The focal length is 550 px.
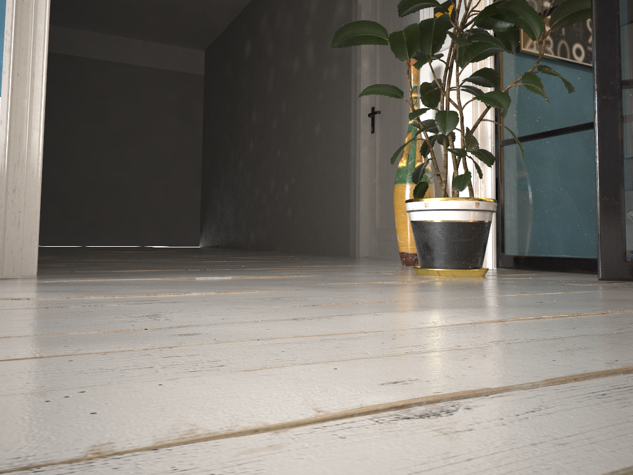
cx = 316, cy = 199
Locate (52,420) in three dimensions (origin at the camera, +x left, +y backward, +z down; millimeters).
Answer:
(190, -395, 159)

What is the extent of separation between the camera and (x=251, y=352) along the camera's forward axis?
2.11ft

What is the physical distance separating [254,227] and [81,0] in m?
3.52

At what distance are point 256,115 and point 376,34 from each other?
13.3 ft

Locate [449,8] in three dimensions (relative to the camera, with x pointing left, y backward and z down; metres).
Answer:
(-0.72, -2.97, -1.04)

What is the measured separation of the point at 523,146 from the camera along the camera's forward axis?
2.68 metres

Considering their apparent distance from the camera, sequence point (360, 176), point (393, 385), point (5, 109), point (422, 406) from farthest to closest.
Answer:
point (360, 176), point (5, 109), point (393, 385), point (422, 406)

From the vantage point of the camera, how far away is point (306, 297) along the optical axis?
4.15 feet

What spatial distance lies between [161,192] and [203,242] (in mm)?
949

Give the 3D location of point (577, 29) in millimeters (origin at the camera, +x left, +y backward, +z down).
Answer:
(-1164, -2437, -758)

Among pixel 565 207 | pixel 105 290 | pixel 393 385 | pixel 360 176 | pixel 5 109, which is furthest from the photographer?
pixel 360 176

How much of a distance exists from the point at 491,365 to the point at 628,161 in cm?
151

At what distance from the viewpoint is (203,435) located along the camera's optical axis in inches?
14.6

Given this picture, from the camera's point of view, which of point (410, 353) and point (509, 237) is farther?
point (509, 237)

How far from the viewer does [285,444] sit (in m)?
0.36

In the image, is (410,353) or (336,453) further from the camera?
(410,353)

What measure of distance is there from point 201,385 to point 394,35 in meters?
1.81

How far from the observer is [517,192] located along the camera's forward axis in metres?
2.70

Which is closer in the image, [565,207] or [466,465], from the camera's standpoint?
[466,465]

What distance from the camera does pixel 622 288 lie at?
161 cm

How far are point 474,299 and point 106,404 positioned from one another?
3.26 feet

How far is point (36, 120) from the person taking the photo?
73.9 inches

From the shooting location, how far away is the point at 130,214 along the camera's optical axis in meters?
7.78
